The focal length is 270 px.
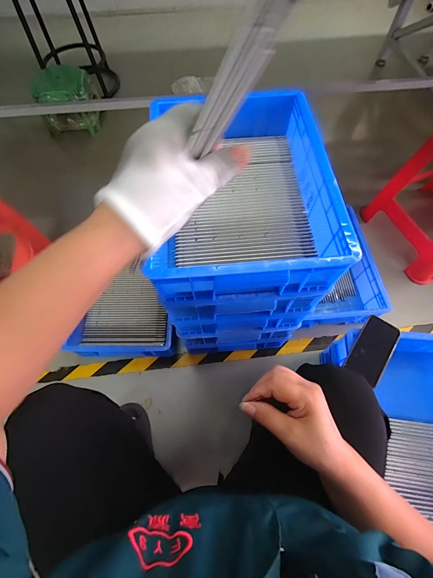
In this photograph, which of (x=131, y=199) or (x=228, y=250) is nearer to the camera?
(x=131, y=199)

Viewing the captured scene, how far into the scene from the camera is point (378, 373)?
0.58 m

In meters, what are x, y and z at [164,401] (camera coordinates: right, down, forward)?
(-0.149, 0.323, 0.773)

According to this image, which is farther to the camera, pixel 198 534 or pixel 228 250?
pixel 228 250

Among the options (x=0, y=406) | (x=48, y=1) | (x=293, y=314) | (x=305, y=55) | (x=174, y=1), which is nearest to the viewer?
(x=0, y=406)

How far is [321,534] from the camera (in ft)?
0.72

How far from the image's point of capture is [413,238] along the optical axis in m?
0.88

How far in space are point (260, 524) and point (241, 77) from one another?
0.33m

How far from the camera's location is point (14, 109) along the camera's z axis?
1.12 m

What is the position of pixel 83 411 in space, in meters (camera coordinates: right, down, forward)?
(-0.203, 0.186, 0.410)

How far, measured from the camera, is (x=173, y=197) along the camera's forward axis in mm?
185

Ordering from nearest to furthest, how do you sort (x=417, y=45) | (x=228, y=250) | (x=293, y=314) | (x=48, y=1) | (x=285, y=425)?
(x=285, y=425) → (x=228, y=250) → (x=293, y=314) → (x=48, y=1) → (x=417, y=45)

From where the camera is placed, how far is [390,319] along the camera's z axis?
117.4 centimetres

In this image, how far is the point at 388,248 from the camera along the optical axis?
994 mm

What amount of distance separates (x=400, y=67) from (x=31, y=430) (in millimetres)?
2070

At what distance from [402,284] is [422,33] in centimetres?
129.0

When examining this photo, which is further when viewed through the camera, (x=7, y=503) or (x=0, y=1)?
(x=0, y=1)

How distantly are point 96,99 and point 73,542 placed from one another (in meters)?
1.50

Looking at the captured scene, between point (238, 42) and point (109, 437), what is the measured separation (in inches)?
19.27

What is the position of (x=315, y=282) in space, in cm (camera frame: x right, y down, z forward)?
(16.5, -1.0, 44.9)

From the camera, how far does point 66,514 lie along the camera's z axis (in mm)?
323

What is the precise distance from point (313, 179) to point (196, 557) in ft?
1.68

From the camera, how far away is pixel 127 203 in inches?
6.86
